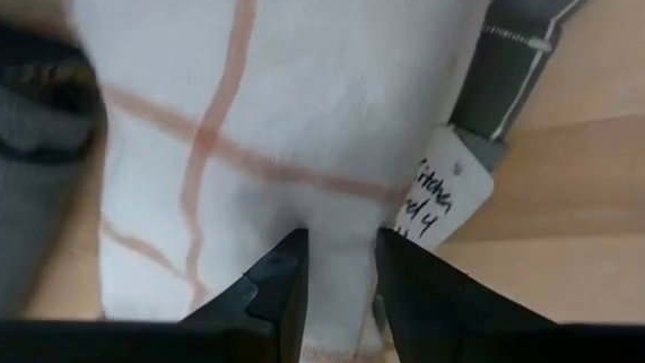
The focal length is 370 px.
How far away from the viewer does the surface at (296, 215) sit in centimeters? 10.9 cm.
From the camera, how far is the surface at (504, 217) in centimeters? 15.6 cm.
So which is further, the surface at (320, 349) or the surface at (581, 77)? The surface at (581, 77).
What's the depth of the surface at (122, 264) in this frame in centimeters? 14.9 cm.
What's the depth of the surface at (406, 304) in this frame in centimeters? 8.3 cm.
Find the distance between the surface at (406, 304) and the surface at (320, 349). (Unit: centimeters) 4.4 cm.
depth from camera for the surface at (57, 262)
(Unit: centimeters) 24.0 cm.
